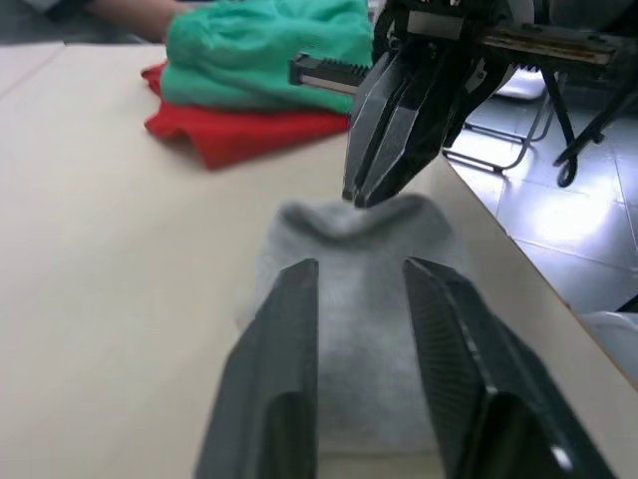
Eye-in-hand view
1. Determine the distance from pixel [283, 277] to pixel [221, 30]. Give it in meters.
Approximately 0.334 meters.
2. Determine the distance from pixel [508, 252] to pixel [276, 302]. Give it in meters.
Approximately 0.185 meters.
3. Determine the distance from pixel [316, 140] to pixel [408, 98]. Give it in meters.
Approximately 0.209 meters.
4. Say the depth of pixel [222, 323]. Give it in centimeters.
The depth is 17.1 centimeters.
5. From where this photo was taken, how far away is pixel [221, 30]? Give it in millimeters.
Around 347 millimeters.
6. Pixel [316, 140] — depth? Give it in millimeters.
I'd estimate 332 millimeters.
